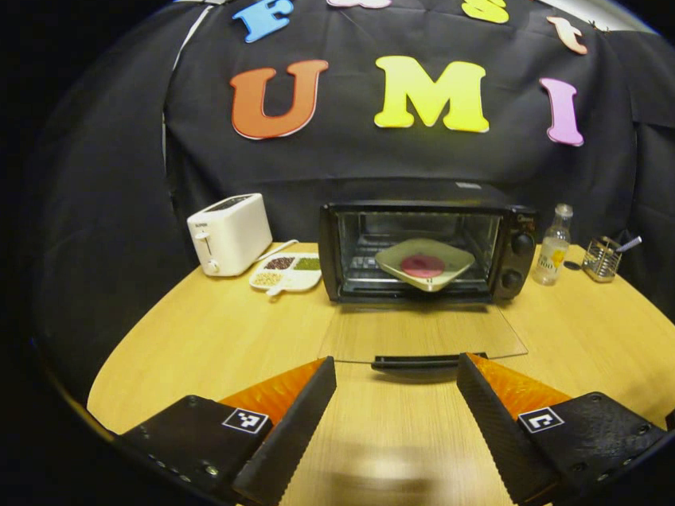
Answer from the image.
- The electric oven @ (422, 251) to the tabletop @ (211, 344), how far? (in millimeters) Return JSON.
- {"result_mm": 421}
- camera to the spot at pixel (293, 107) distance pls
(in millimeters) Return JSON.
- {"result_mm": 627}
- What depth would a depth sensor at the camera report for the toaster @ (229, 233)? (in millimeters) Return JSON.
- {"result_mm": 507}
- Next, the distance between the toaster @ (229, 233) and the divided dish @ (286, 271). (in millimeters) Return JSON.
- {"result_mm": 154}
